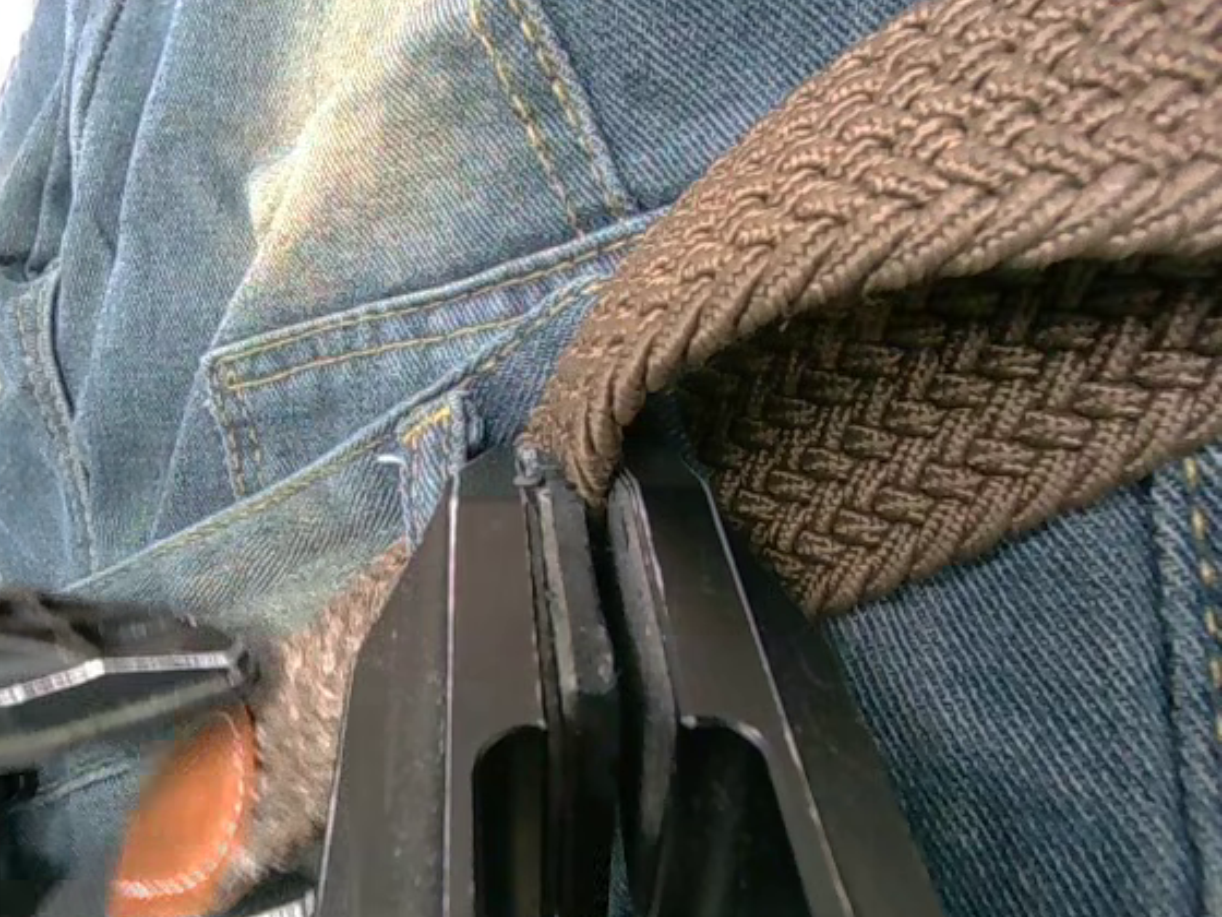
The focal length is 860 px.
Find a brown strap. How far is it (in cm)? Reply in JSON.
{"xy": [1026, 127], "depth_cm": 6.3}
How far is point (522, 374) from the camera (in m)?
0.109
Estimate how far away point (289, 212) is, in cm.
14.2
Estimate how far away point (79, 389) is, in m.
0.214
